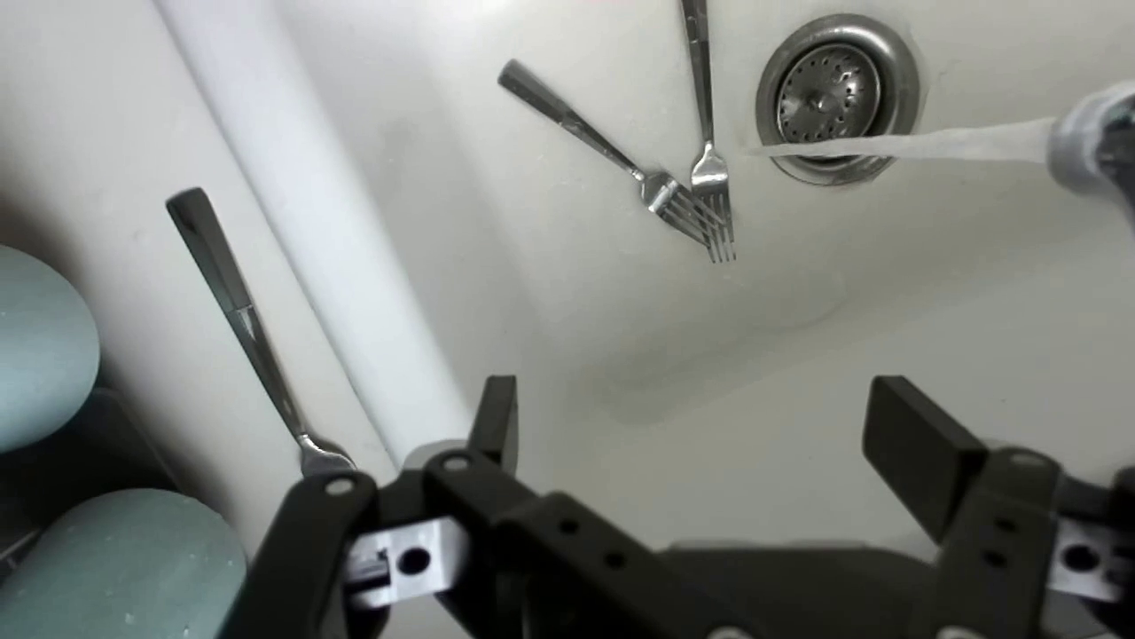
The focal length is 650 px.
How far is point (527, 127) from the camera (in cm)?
45.2
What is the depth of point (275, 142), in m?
0.27
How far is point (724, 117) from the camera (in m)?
0.46
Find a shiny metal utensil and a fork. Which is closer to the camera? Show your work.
Shiny metal utensil: at (191, 209), depth ≈ 29.4 cm
Fork: at (671, 202), depth ≈ 46.6 cm
Comparison: 29.4 < 46.6
Closer to the camera: shiny metal utensil
